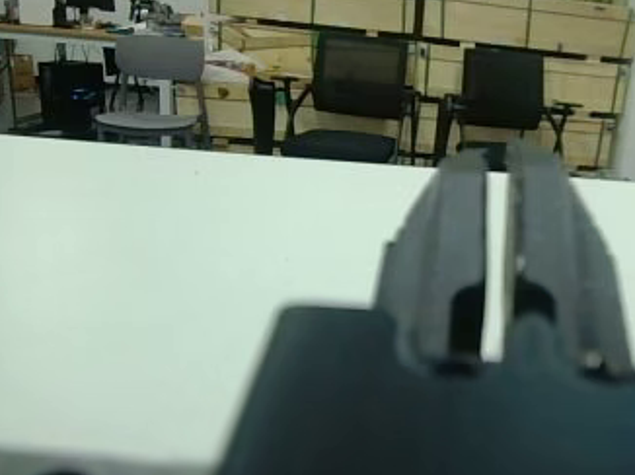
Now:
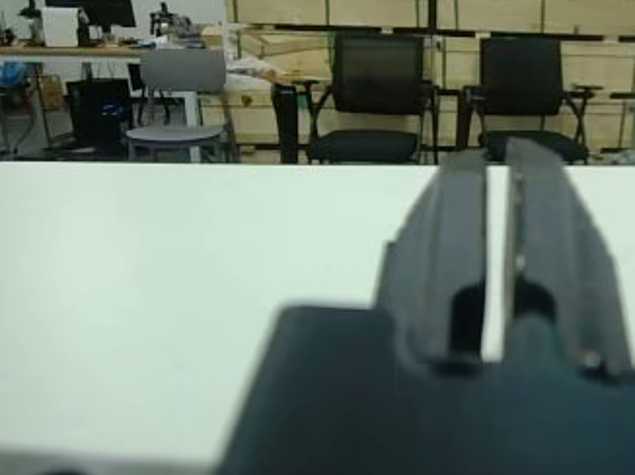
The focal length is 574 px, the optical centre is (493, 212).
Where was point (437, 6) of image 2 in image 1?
[423, 13]
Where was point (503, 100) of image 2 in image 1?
[484, 111]
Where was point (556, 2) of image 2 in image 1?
[541, 19]
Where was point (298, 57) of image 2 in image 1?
[280, 53]
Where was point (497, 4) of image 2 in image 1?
[484, 16]
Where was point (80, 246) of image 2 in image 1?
[29, 219]
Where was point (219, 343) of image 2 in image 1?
[164, 324]
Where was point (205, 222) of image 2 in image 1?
[163, 205]
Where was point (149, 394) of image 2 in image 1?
[83, 371]
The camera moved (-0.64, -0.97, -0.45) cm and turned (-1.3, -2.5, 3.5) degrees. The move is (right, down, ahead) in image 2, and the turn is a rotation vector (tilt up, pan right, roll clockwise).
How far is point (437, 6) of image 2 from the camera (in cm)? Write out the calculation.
Same point in image 1: (423, 13)
Lens distortion: small
Without the rotation = (423, 13) rotated by (1.3, 2.5, -3.5) degrees = (435, 3)
Shift in y = 3 - 6 = -3 px, too small to triangulate
Depth by eye: about 305.4 cm
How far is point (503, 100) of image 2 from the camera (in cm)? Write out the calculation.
Same point in image 1: (484, 111)
Lens distortion: small
Without the rotation = (484, 111) rotated by (1.3, 2.5, -3.5) degrees = (502, 97)
Shift in y = 97 - 100 = -3 px, too small to triangulate
Depth by eye: about 268.4 cm
